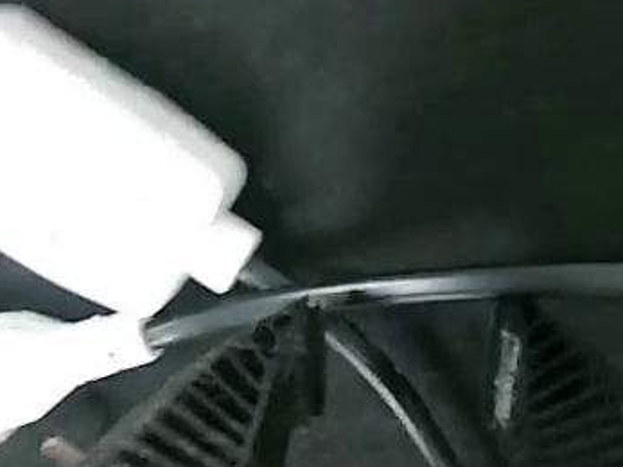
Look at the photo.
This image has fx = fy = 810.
- Check whether the distance from the camera to the spot at (x=101, y=166) is below 5 cm.
- No.
- So how far away from us is the spot at (x=90, y=291) in this picture?
- 13.3 cm.
- What distance separates the white socket block at (x=72, y=185) from the camera?
- 12.6 cm.
- Say the depth of the spot at (x=160, y=449).
- 9.9 cm.
